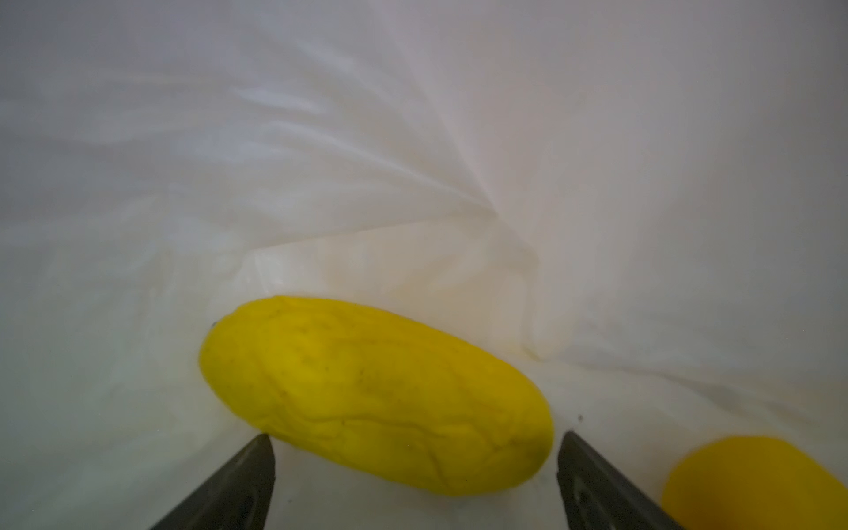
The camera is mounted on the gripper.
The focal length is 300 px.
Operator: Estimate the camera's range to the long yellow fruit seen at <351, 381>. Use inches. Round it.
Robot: 4 inches
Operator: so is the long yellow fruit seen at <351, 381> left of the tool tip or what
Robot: yes
